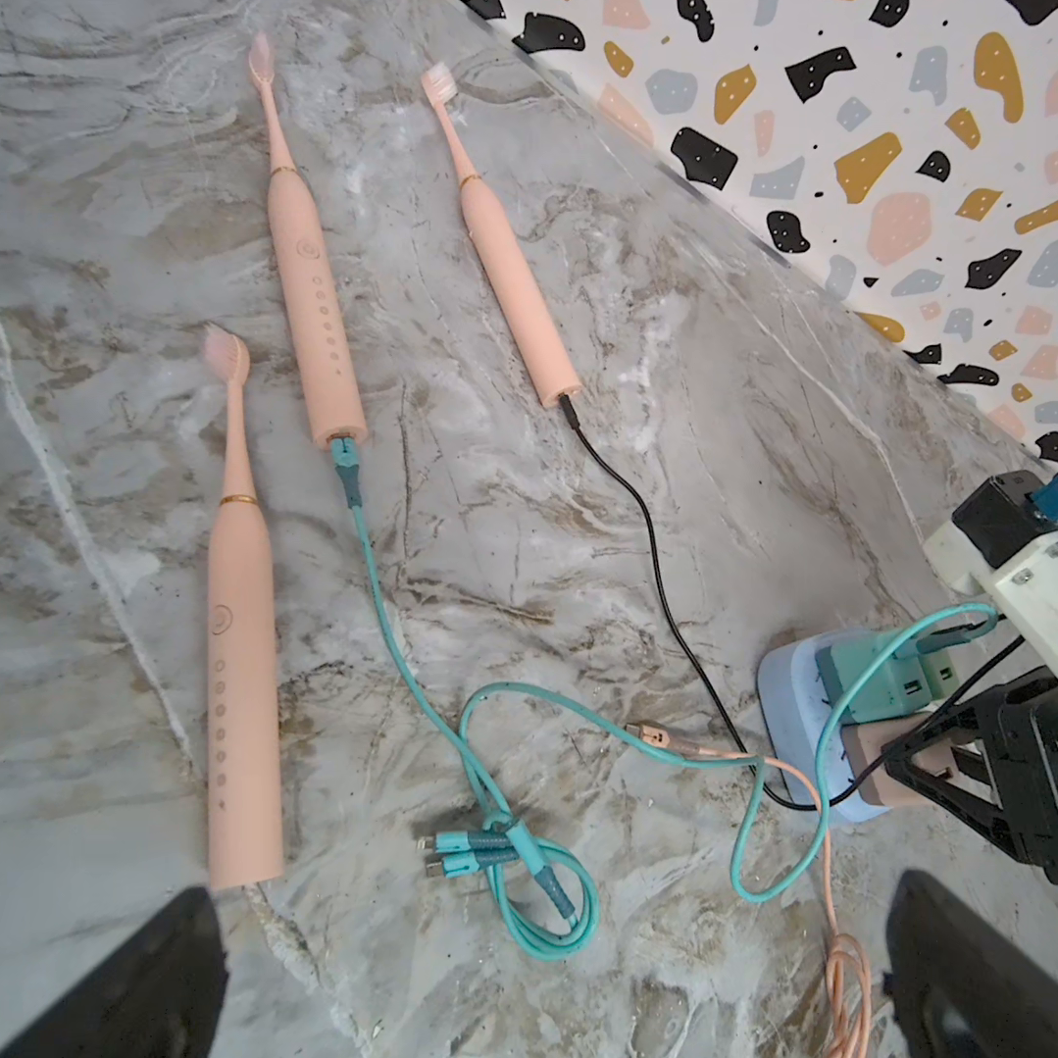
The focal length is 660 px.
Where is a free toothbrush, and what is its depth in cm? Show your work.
Position in the image: (245, 725)
Edge pixels: (229, 333), (247, 884)
Apparent span = √((247 − 229)² + (884 − 333)²) = 551 px
Real span ≈ 20.5 cm
Depth = focal length × real span ÷ apparent span = 660 × 20.5 ÷ 551 = 24.6 cm
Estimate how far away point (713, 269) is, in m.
0.508
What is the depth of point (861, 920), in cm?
37.7
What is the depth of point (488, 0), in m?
0.489
